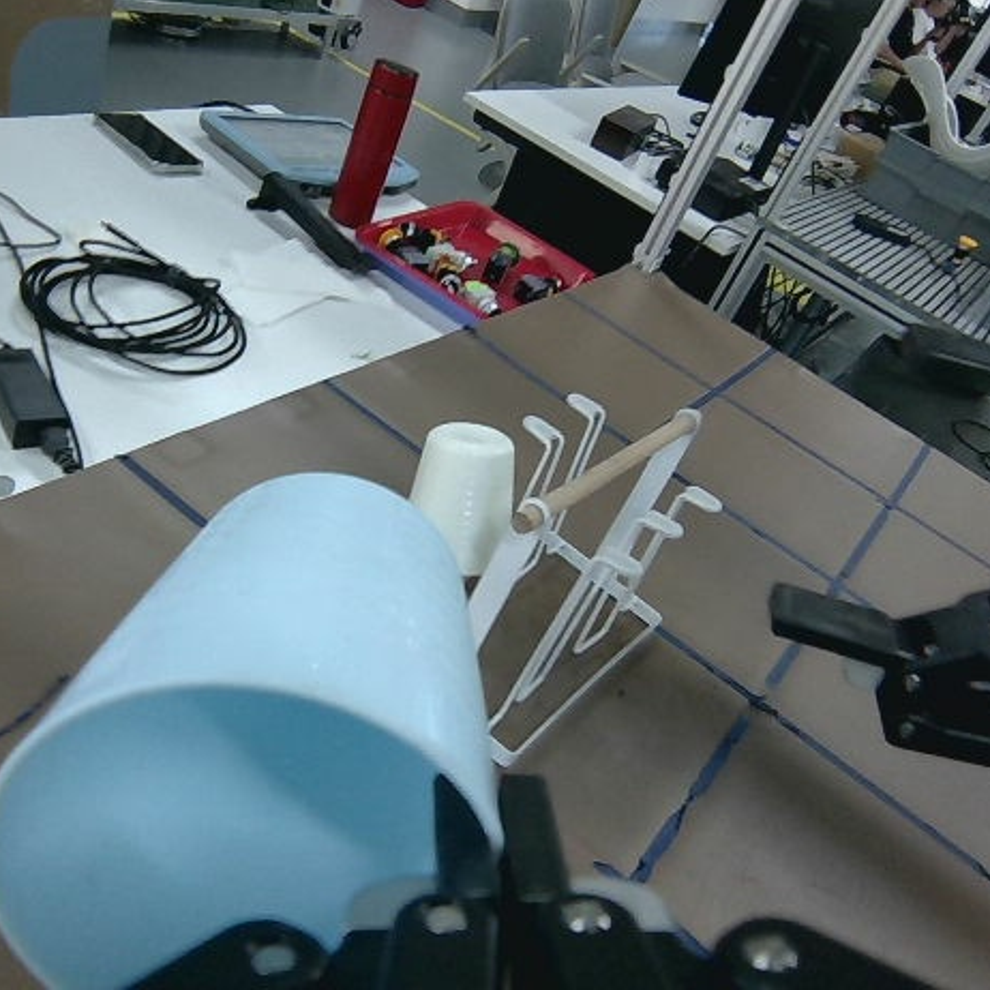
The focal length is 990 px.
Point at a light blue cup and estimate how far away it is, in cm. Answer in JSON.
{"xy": [234, 770], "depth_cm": 18.8}
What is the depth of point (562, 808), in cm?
63.6
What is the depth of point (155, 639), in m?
0.145
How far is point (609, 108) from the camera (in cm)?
238.5
